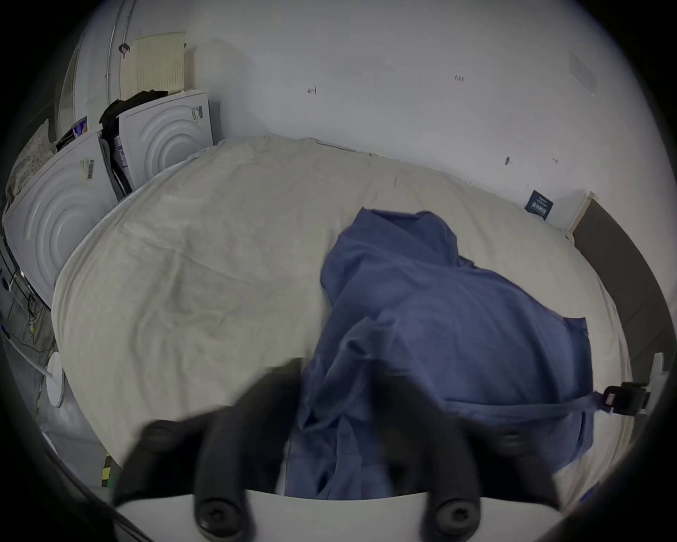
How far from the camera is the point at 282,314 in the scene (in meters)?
0.224

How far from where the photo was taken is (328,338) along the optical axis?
0.641ft

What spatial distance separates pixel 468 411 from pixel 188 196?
0.654 metres

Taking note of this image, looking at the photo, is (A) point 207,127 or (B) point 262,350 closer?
(B) point 262,350

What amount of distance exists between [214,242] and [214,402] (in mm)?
243

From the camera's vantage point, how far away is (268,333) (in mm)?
206

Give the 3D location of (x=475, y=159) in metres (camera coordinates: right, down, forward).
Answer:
(0.632, -0.524, 0.695)

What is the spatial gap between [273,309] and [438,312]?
0.209 m

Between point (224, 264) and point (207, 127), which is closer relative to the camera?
point (224, 264)

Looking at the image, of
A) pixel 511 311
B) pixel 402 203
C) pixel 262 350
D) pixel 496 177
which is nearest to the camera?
pixel 262 350

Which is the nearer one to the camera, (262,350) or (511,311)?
(262,350)

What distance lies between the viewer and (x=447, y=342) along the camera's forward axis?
0.699 feet

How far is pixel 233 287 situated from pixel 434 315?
0.863ft

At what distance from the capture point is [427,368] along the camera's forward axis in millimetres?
189

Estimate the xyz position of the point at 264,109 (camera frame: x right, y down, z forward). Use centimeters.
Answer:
(-39.9, -87.6, 79.8)

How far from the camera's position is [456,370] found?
0.190 m

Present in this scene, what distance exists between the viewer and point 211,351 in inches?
7.15

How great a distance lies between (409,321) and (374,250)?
0.355ft

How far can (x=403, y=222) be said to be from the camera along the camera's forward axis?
33.7 cm

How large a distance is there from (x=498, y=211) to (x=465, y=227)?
0.321 m

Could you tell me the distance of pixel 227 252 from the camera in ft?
0.912

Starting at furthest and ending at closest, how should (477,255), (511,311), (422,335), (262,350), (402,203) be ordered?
(402,203), (477,255), (511,311), (422,335), (262,350)

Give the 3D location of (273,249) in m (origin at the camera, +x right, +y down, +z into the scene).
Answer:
(-0.098, -0.034, 0.291)
